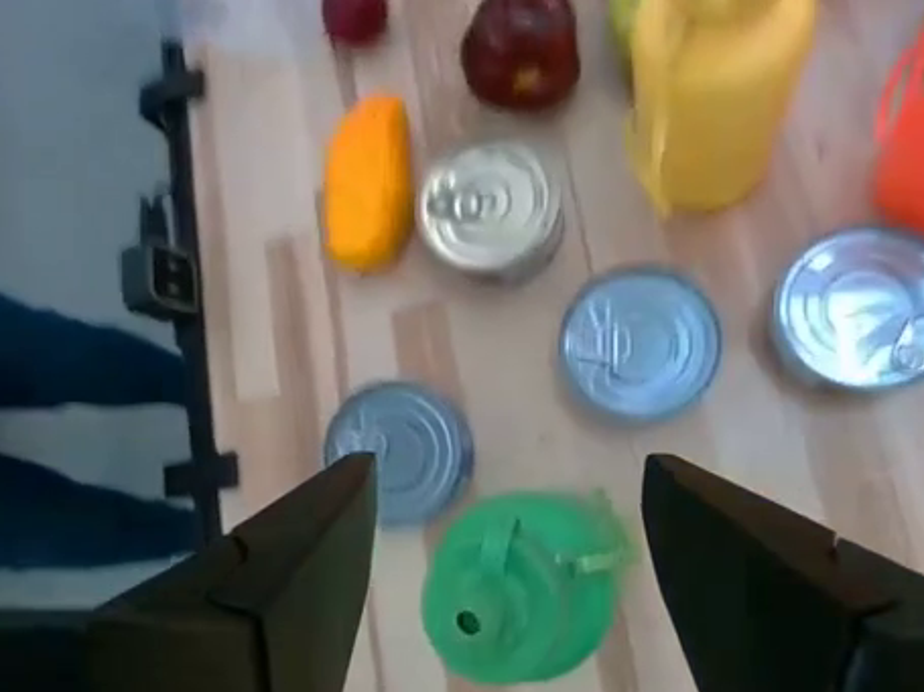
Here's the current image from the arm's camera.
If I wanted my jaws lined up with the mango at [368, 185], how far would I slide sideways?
left: 6.0 cm
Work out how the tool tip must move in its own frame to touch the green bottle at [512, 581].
right: 0.9 cm, down: 7.7 cm and forward: 7.2 cm
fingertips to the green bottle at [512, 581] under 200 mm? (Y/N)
Y
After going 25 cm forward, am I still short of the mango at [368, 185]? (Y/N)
Y
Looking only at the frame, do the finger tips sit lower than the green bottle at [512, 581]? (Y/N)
N
